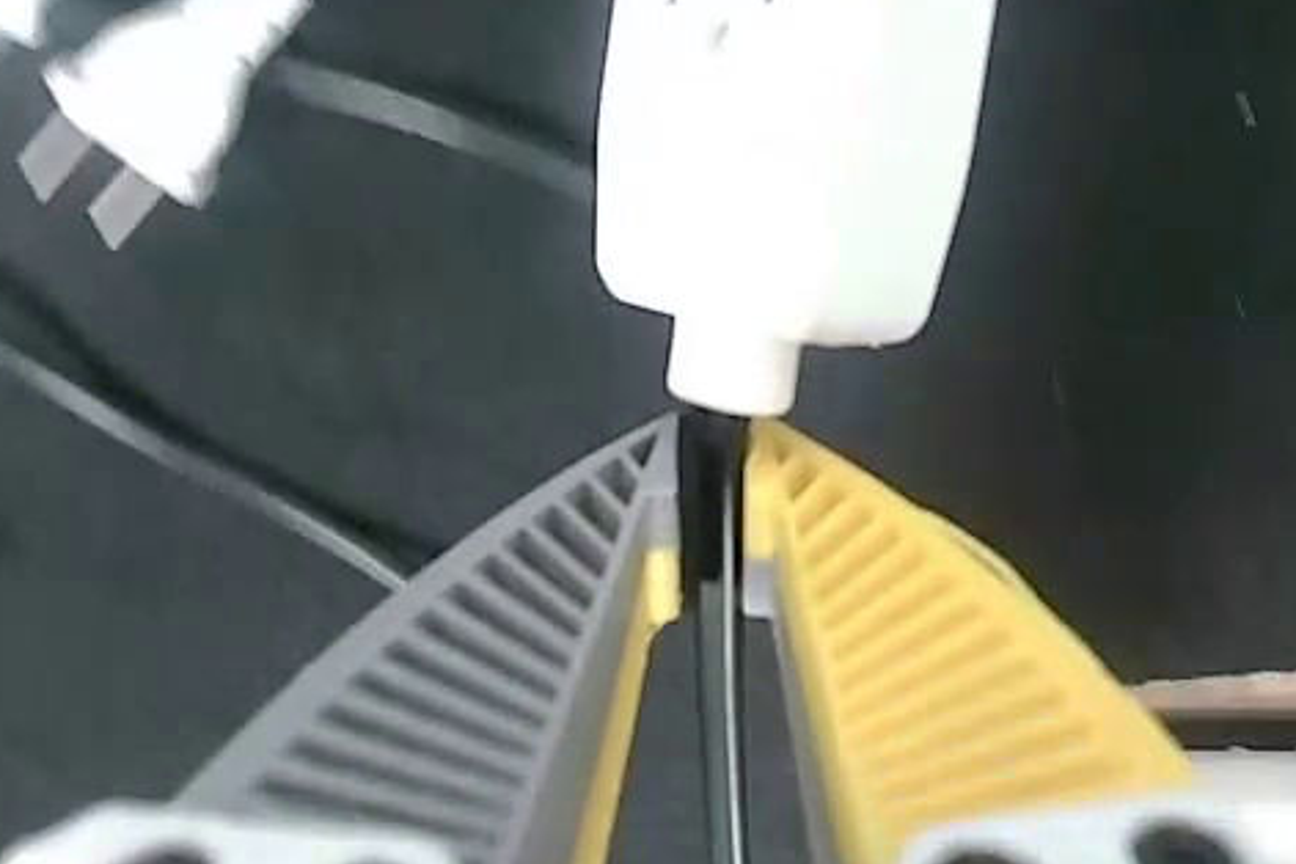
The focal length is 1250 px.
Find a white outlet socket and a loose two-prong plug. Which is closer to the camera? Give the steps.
White outlet socket: at (802, 26), depth ≈ 11.1 cm
Loose two-prong plug: at (149, 108), depth ≈ 20.6 cm
Depths: 11.1 < 20.6
Closer to the camera: white outlet socket
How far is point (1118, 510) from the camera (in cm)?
23.9
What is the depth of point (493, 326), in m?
0.22
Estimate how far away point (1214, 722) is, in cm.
26.0
